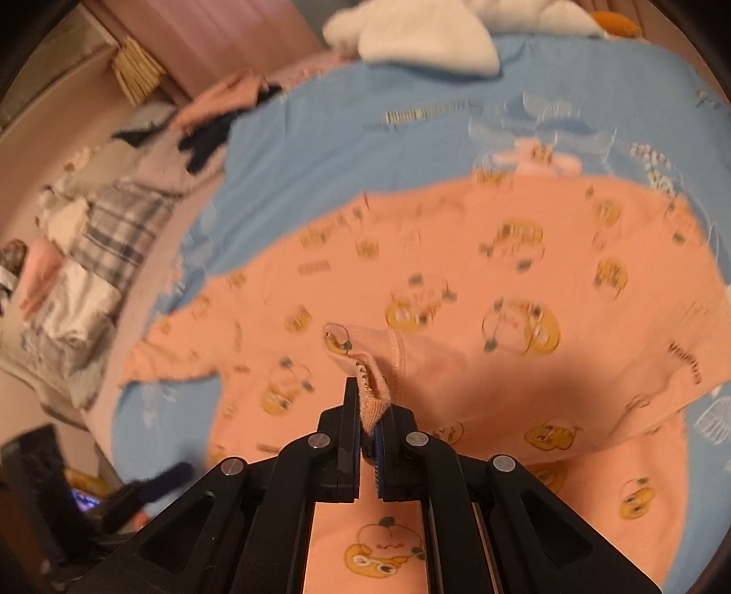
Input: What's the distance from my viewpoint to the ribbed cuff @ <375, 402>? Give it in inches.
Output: around 4.0 inches
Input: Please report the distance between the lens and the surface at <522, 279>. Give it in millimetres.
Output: around 160 millimetres
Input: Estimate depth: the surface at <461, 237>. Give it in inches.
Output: around 7.6 inches
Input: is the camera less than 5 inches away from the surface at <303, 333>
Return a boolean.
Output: false
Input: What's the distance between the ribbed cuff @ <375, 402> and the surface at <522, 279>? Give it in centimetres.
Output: around 12.6 centimetres
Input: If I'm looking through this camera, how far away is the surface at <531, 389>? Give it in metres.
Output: around 0.131 metres
